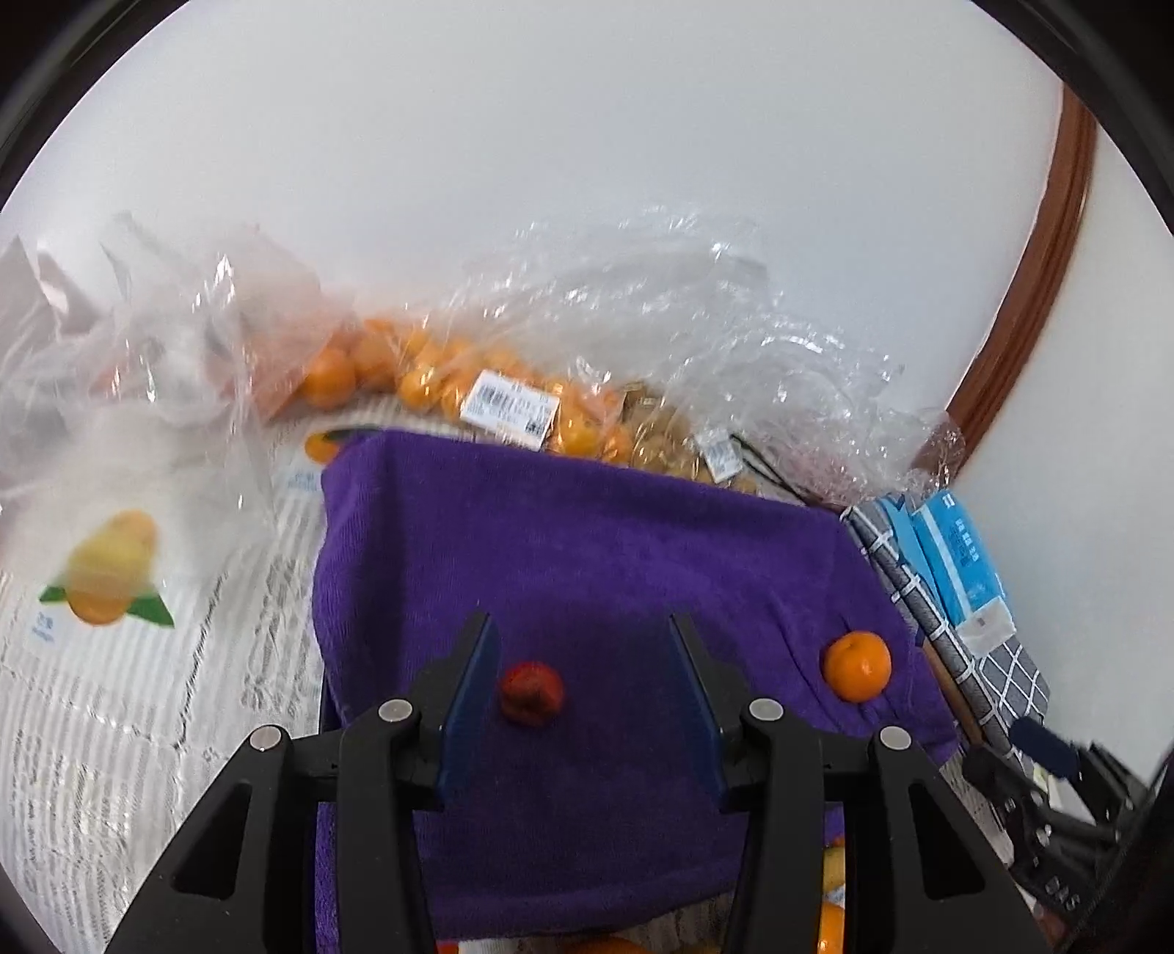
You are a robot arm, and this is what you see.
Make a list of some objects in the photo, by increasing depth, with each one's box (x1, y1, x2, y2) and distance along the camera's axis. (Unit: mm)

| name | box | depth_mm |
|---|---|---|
| purple cloth | [313, 432, 957, 939] | 140 |
| red fruit | [499, 662, 565, 727] | 152 |
| clear plastic bag | [102, 214, 354, 421] | 189 |
| orange fruit | [822, 631, 892, 704] | 204 |
| orange fruit | [301, 347, 357, 410] | 244 |
| orange fruit | [350, 330, 400, 393] | 275 |
| orange fruit | [397, 365, 440, 412] | 277 |
| orange fruit | [440, 367, 481, 422] | 281 |
| orange fruit | [403, 327, 433, 359] | 282 |
| orange fruit | [552, 409, 602, 458] | 286 |
| blue tissue pack | [911, 490, 1007, 627] | 292 |
| orange fruit | [484, 346, 529, 380] | 295 |
| orange fruit | [602, 424, 635, 466] | 308 |
| clear plastic bag | [445, 209, 961, 507] | 342 |

